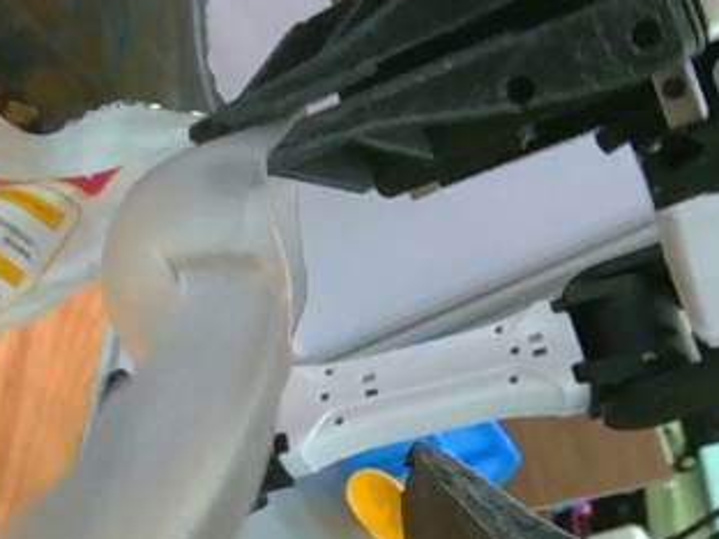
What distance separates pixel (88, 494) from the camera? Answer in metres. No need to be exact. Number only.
0.12

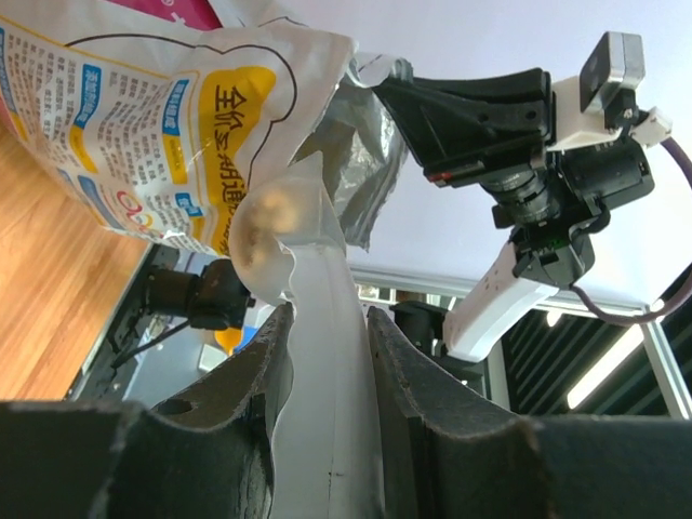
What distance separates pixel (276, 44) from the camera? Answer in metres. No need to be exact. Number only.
0.24

